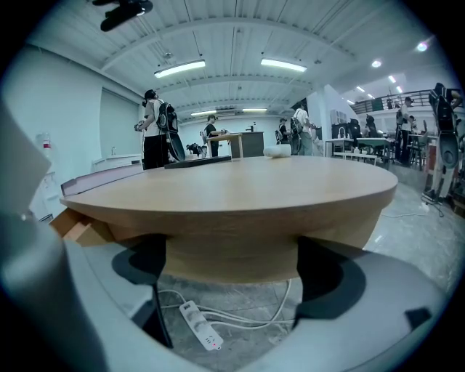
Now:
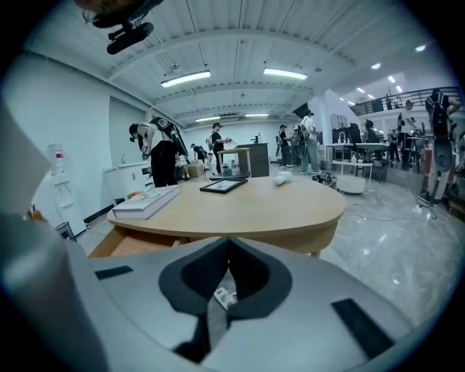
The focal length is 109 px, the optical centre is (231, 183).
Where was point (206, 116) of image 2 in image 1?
[202, 110]
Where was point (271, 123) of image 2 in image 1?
[269, 118]
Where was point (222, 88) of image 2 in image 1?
[218, 80]
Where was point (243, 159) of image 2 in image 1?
[236, 147]
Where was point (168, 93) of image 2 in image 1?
[162, 85]
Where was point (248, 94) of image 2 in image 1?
[245, 86]
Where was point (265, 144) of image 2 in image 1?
[260, 133]
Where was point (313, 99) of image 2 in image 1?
[312, 94]
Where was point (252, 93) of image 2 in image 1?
[249, 86]
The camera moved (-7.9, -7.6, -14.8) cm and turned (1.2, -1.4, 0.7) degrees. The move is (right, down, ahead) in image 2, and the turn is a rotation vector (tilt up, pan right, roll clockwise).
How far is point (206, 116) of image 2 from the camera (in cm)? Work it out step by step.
In image 1: (202, 110)
Lens distortion: too large to triangulate
Estimated depth ~ 439.1 cm
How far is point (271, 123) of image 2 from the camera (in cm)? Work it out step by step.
In image 1: (269, 118)
Lens distortion: too large to triangulate
Estimated depth ~ 464.1 cm
